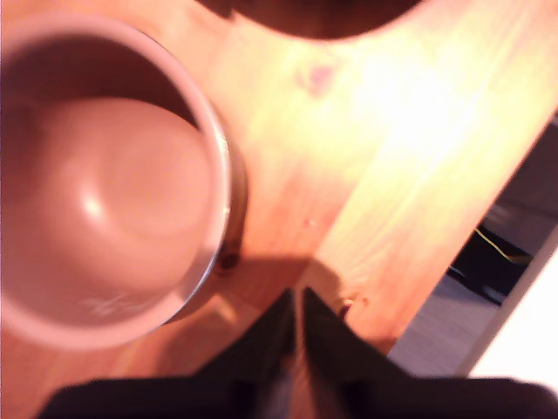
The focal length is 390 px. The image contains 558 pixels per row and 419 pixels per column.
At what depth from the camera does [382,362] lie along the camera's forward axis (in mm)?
84

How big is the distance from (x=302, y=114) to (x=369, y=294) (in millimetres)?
129

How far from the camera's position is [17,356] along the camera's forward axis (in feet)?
1.024

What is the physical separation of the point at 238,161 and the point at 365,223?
9.6cm

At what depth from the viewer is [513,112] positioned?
245 mm

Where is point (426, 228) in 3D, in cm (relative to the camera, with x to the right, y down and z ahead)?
(9.4, 1.3, 25.8)

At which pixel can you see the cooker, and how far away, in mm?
[314,17], 259 mm

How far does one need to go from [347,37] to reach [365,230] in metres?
0.126

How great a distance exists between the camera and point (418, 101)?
0.252 metres

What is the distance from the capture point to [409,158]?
10.10 inches

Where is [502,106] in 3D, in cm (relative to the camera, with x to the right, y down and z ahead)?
(13.7, -6.3, 24.6)

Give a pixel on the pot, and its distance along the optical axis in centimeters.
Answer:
[105, 183], 27.4 centimeters

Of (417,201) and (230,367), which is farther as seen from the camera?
(417,201)

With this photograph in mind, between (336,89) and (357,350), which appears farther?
(336,89)

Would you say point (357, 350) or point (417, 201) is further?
point (417, 201)

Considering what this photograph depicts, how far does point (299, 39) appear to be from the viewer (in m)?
0.260

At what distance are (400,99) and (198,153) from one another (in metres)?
0.137

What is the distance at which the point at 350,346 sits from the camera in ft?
0.298

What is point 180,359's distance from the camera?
295mm
